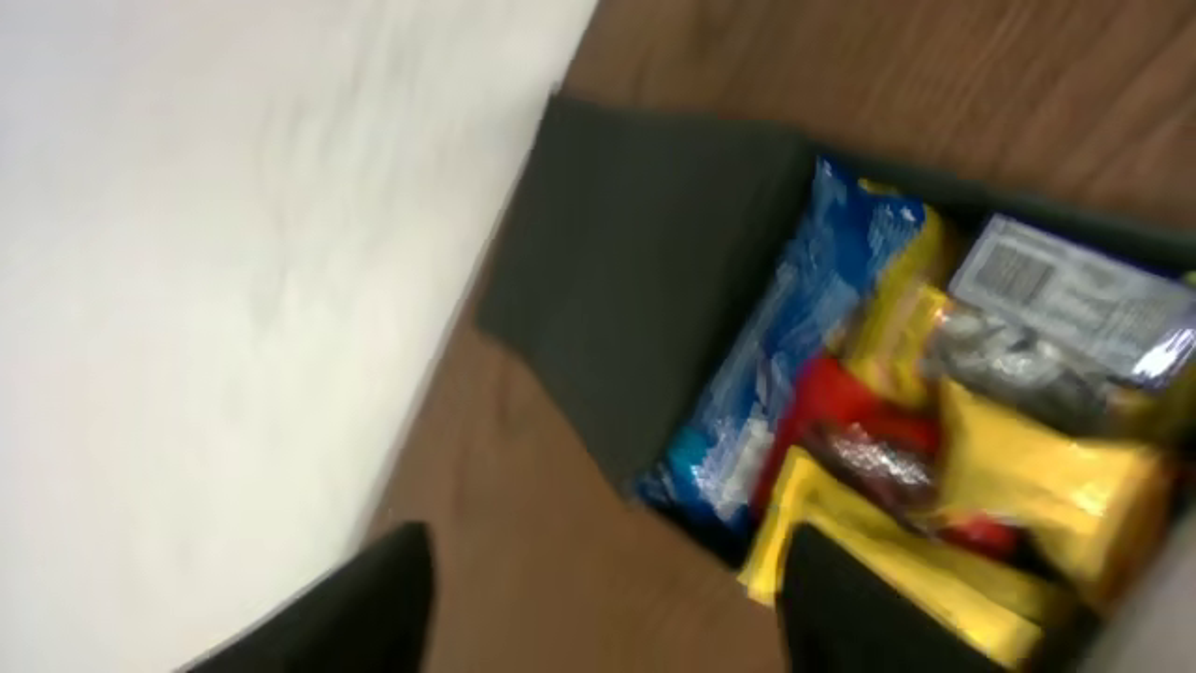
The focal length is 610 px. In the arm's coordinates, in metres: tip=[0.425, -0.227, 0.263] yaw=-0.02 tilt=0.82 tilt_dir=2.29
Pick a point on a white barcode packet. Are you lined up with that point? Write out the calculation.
White barcode packet: pixel (1097, 305)
Going straight down, the gripper lands at: (882, 460)
Error right in the image ≈ 0.079 m
Error up in the image ≈ 0.060 m
Image right, in the arm's axes = (cos(yaw), sin(yaw)) = (cos(-0.02), sin(-0.02)) = (1.000, -0.020)
Image up, in the arm's axes = (-sin(yaw), cos(yaw)) = (0.020, 1.000)
Move = error right × image right + error up × image up = 0.079 × (1.000, -0.020) + 0.060 × (0.020, 1.000) = (0.080, 0.058) m
Goal = tip + move = (0.425, -0.227) + (0.080, 0.058) = (0.505, -0.169) m
Distance to move = √(0.080² + 0.058²) = 0.099 m
Lined up (within 0.02 m)? 0.099 ≥ 0.02, so no
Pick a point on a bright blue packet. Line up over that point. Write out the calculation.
Bright blue packet: pixel (862, 225)
Going straight down, the gripper lands at: (882, 460)
Error right in the image ≈ -0.001 m
Error up in the image ≈ 0.104 m
Image right, in the arm's axes = (cos(yaw), sin(yaw)) = (cos(-0.02), sin(-0.02)) = (1.000, -0.020)
Image up, in the arm's axes = (-sin(yaw), cos(yaw)) = (0.020, 1.000)
Move = error right × image right + error up × image up = -0.001 × (1.000, -0.020) + 0.104 × (0.020, 1.000) = (0.001, 0.104) m
Goal = tip + move = (0.425, -0.227) + (0.001, 0.104) = (0.426, -0.123) m
Distance to move = √(0.001² + 0.104²) = 0.104 m
Lined up already (within 0.02 m)? 0.104 ≥ 0.02, so no
